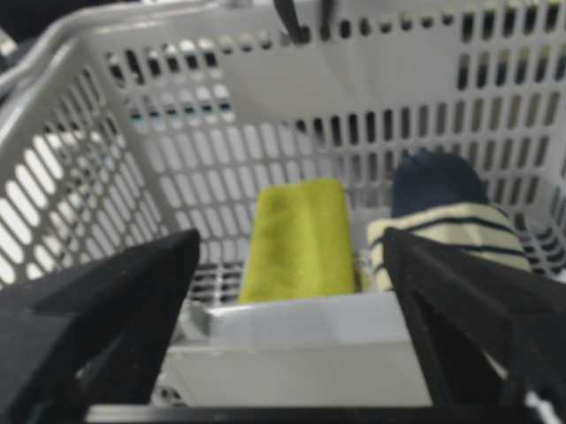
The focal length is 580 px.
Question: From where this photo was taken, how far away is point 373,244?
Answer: 35.9 centimeters

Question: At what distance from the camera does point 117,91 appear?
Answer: 40.2 centimeters

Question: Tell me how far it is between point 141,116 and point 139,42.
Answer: 6.3 centimeters

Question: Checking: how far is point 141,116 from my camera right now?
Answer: 43.0 centimeters

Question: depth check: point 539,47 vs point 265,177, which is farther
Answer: point 265,177

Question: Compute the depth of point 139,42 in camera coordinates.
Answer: 38.4 centimeters

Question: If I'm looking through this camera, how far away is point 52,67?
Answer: 35.2 centimeters

